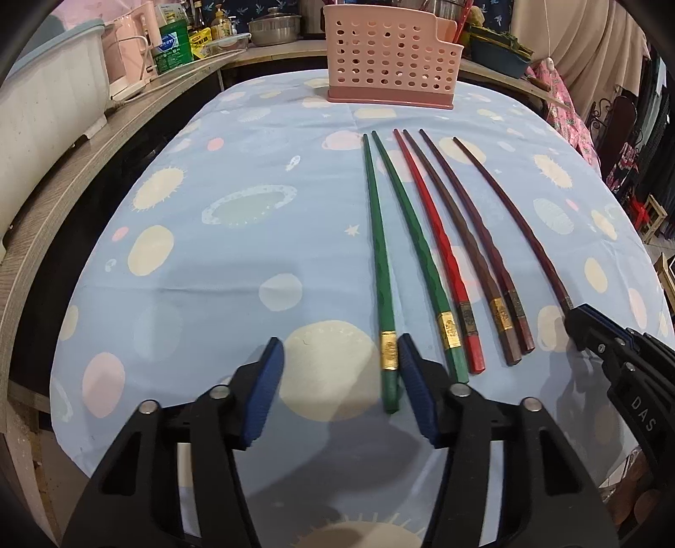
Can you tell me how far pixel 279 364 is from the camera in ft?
0.36

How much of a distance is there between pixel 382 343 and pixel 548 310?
0.388 ft

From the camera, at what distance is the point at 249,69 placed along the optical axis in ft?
1.65

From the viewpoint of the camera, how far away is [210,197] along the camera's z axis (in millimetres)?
191

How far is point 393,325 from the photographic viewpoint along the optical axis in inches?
5.07

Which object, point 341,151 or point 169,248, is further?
point 341,151

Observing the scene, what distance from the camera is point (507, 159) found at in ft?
0.73

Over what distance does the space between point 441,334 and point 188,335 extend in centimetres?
13.9

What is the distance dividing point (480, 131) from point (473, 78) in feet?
1.67

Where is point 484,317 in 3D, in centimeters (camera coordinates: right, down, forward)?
(8.3, 2.5, 13.0)

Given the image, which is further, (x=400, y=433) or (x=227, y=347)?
(x=227, y=347)

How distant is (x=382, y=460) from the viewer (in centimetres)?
9.4

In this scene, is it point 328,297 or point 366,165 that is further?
point 366,165

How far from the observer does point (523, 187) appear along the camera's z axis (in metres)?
0.20

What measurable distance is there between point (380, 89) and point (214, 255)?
299 millimetres

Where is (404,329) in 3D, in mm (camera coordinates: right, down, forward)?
(34, 29, 129)

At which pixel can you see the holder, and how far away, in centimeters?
[390,63], 24.7 centimeters

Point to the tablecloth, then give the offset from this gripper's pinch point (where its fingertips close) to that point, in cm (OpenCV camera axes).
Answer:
(236,261), offset (-6.3, -4.2, 2.4)

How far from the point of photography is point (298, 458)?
95mm
